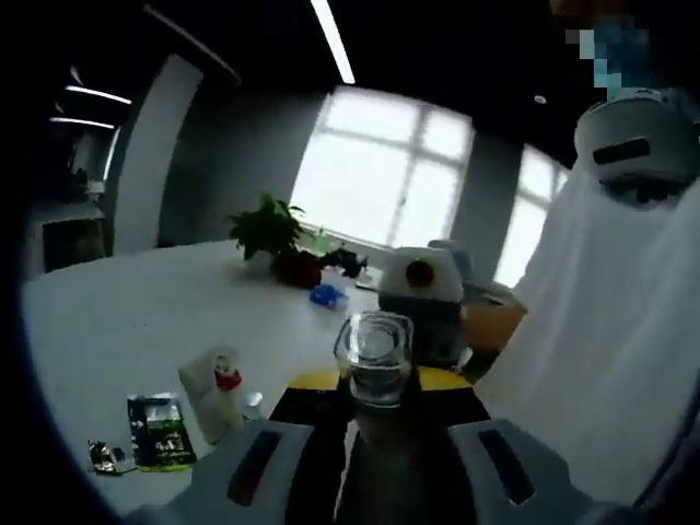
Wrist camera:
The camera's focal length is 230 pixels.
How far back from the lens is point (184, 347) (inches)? approximately 14.9 inches
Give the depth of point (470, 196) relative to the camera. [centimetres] approximately 213.2 centimetres
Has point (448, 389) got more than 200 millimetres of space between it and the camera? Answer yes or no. no
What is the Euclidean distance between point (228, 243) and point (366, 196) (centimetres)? approximately 145.0 centimetres
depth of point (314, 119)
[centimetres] approximately 215.8 centimetres
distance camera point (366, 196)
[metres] approximately 2.304 metres
